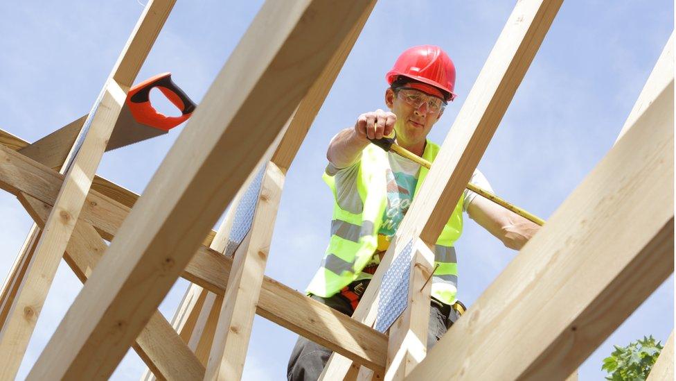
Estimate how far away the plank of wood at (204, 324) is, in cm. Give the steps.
Edge pixels: (213, 293), (197, 357)
True span ≈ 23.5 cm
Apparent span = √((213 - 197)² + (357 - 293)²) = 66 px
Focal length ≈ 1720 px
Distance = focal length · true span / apparent span = 1720 · 23.5 / 66 = 612.4 cm
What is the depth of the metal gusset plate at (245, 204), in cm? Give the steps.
Edge pixels: (265, 163), (225, 255)
True span ≈ 35.6 cm
Apparent span = √((265 - 225)² + (255 - 163)²) = 100 px
Distance = focal length · true span / apparent span = 1720 · 35.6 / 100 = 612.3 cm
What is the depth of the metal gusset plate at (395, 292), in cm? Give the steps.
Edge pixels: (411, 240), (381, 332)
True span ≈ 33.5 cm
Apparent span = √((411 - 381)² + (332 - 240)²) = 97 px
Distance = focal length · true span / apparent span = 1720 · 33.5 / 97 = 594.0 cm
